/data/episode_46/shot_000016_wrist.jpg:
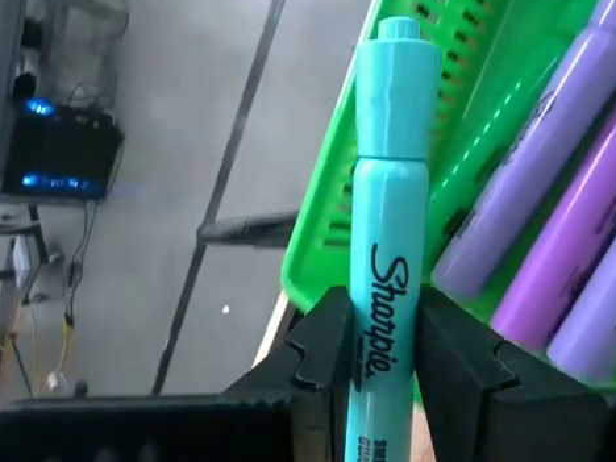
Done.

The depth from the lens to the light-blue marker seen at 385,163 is 8.5 centimetres.
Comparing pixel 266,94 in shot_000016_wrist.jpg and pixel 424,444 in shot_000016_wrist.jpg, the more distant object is pixel 266,94 in shot_000016_wrist.jpg.
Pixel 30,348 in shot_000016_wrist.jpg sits 342.7 centimetres from the camera.
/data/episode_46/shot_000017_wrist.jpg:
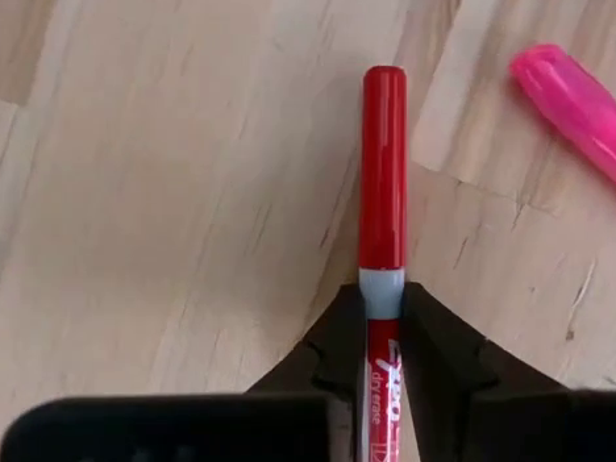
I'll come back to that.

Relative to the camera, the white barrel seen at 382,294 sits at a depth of 9.4 centimetres.
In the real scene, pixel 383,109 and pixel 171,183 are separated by 5.3 centimetres, point to point.
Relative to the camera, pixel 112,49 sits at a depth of 10.1 centimetres.
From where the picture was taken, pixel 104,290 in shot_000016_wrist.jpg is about 255.9 centimetres away.
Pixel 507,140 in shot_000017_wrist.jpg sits 10.2 centimetres from the camera.
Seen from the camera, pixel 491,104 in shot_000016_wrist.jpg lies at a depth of 13.9 centimetres.
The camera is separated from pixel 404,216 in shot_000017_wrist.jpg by 9.3 centimetres.
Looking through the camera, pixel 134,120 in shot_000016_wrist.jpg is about 231.9 centimetres away.
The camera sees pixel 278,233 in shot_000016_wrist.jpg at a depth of 18.2 centimetres.
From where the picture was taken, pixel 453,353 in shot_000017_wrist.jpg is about 6.8 centimetres away.
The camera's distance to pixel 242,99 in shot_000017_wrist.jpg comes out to 10.2 centimetres.
